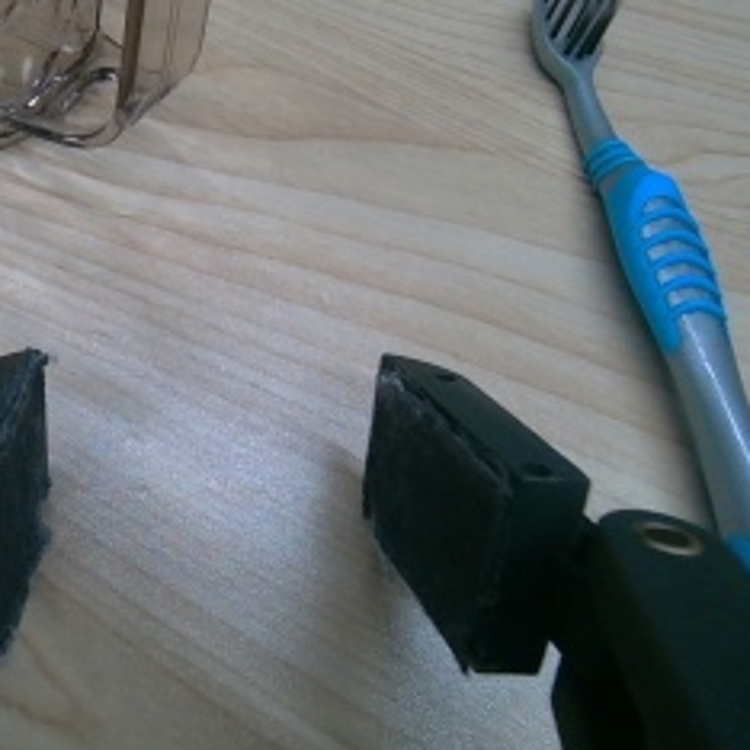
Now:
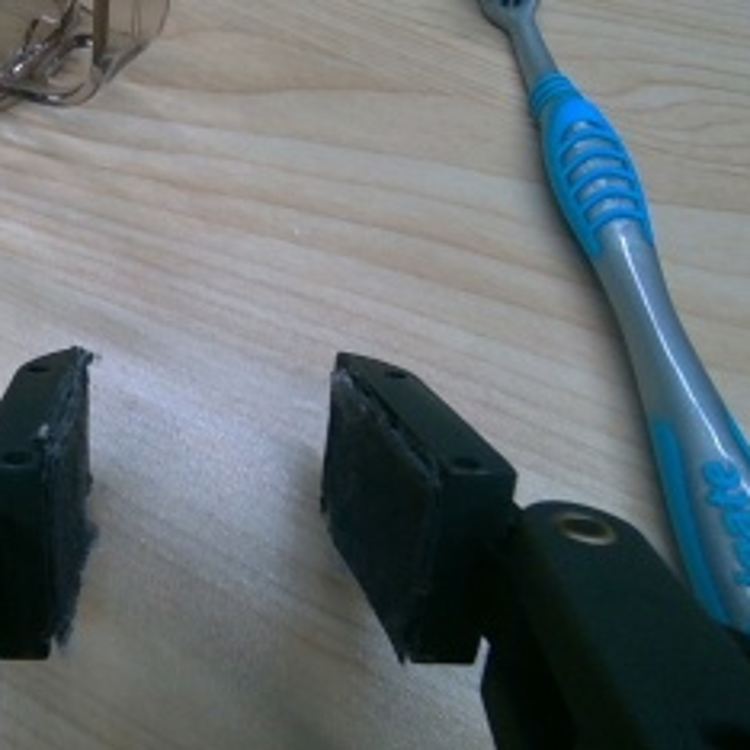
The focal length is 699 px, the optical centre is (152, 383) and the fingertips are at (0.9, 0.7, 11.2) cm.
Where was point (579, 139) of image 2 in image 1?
[655, 218]
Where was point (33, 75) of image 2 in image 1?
[49, 109]
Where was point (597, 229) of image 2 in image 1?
[675, 320]
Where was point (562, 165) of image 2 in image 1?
[637, 245]
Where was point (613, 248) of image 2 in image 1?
[691, 343]
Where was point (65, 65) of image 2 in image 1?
[83, 97]
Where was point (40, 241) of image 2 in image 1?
[48, 295]
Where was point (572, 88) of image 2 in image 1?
[637, 158]
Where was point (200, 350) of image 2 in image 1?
[217, 431]
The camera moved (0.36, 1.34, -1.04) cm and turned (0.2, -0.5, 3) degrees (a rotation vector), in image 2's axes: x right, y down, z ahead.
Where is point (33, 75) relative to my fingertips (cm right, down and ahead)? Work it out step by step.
Same point in image 1: (49, 109)
Lens distortion: small
Corrected for the turn = (49, 109) rotated by (-0.2, 0.5, -3) degrees = (41, 118)
Parallax in y = 118 - 75 = 43 px
Pixels from centre = 118 - 383 = -265 px
Depth = (focal length × move down - pixels from centre × move ahead) / parallax = (699 × 1.34 - (-265) × (-1.04)) / 43 = (936.66 - 275.6) / 43 = 661.06 / 43 = 15.4 cm
Right of the camera = (x - centre x) × depth / focal length = (33 - 152) × 15.4 / 699 = -2.6 cm
Down from the camera = (y - centre y) × depth / focal length = (75 - 383) × 15.4 / 699 = -6.8 cm
Offset = (right, down, depth) - fingertips = (-2.6, -6.8, 15.4) - (0.9, 0.7, 11.2) = (-3.5, -7.5, 4.2) cm
Would closing now pinch that exact spot? no
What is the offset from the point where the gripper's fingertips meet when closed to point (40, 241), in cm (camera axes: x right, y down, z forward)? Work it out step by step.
Same point in image 1: (48, 295)
Lens distortion: small
Corrected for the turn = (48, 295) rotated by (-0.2, 0.5, -3) degrees = (50, 303)
Parallax in y = 303 - 241 = 62 px
Pixels from centre = 303 - 383 = -80 px
Depth = (focal length × move down - pixels from centre × move ahead) / parallax = (699 × 1.34 - (-80) × (-1.04)) / 62 = (936.66 - 83.2) / 62 = 853.46 / 62 = 13.8 cm
Right of the camera = (x - centre x) × depth / focal length = (40 - 152) × 13.8 / 699 = -2.2 cm
Down from the camera = (y - centre y) × depth / focal length = (241 - 383) × 13.8 / 699 = -2.8 cm
Offset = (right, down, depth) - fingertips = (-2.2, -2.8, 13.8) - (0.9, 0.7, 11.2) = (-3.1, -3.5, 2.6) cm
Would closing now pinch that exact spot? no
